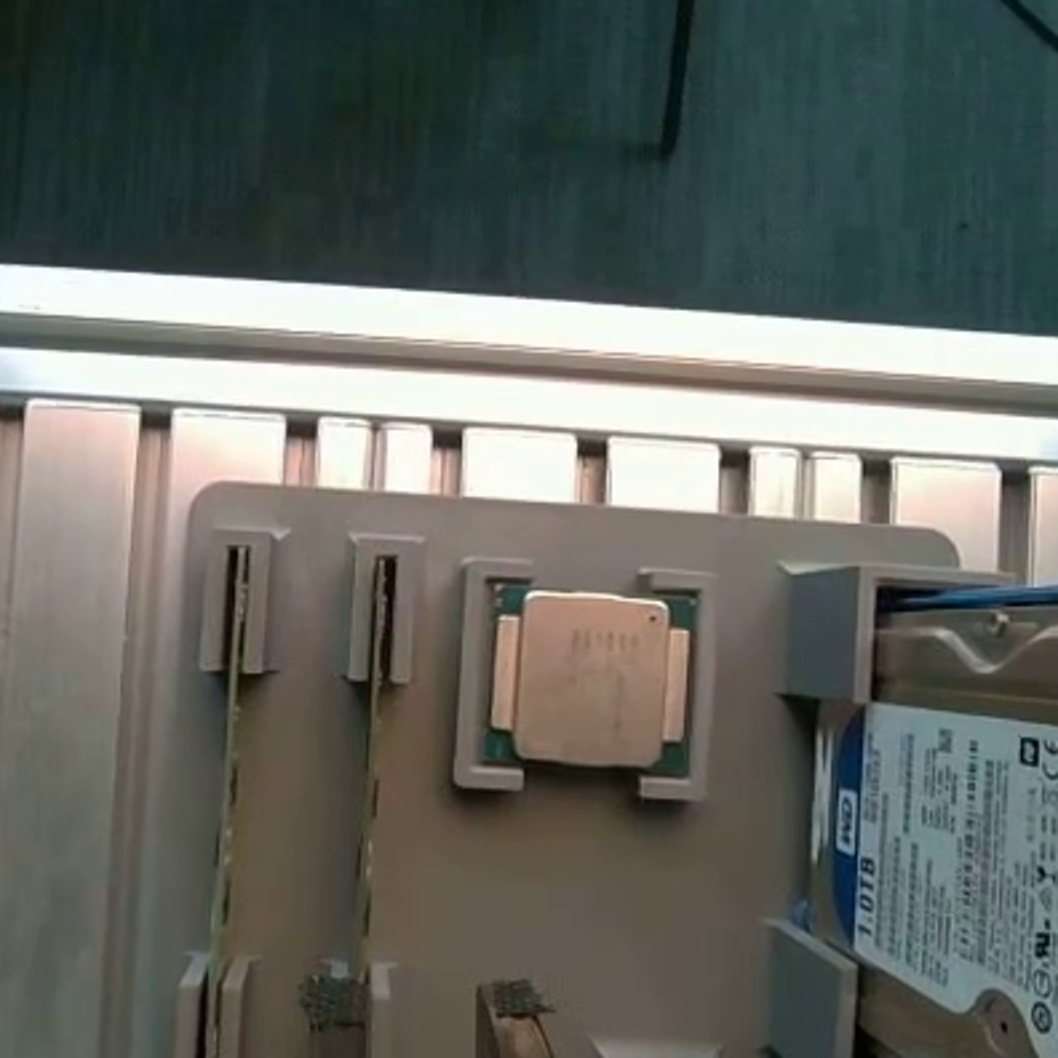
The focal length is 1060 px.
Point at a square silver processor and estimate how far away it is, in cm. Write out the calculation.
Position in the image: (594, 653)
Opposite edges: (586, 766), (596, 595)
Size in pixels = sqrt((596 - 586)^2 + (766 - 595)^2) = 171 px
Actual size ≈ 4.3 cm
Distance from the camera = focal length * actual size / size in pixels = 1060 * 4.3 / 171 = 26.7 cm
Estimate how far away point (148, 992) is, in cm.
28.0
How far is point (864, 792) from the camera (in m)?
0.246
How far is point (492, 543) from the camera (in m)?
0.281
